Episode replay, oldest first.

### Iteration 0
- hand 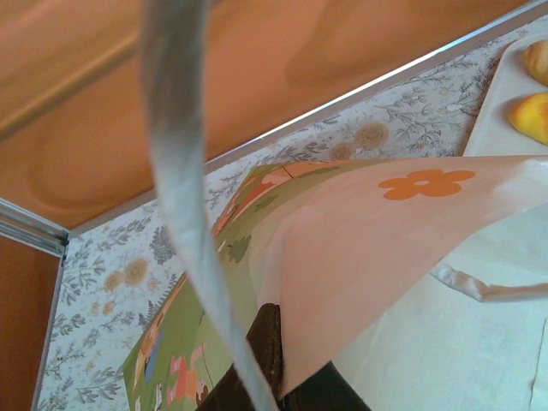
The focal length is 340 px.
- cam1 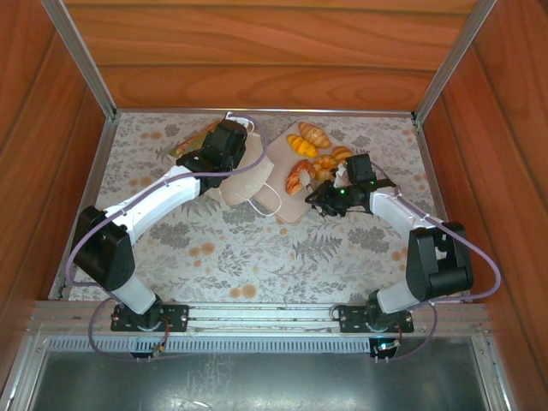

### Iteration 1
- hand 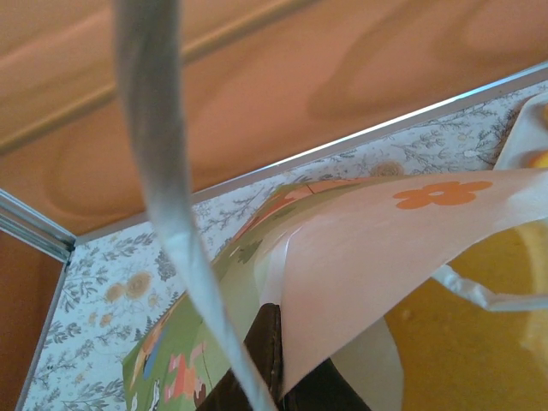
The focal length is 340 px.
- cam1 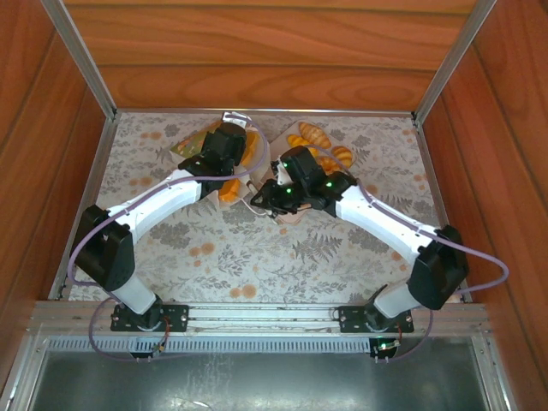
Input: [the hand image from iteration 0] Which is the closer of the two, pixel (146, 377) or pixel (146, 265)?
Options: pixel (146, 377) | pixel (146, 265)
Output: pixel (146, 377)
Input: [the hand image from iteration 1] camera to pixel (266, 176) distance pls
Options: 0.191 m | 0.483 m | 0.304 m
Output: 0.483 m
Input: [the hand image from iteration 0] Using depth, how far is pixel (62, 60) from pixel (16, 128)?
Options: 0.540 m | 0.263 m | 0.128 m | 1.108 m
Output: 0.128 m
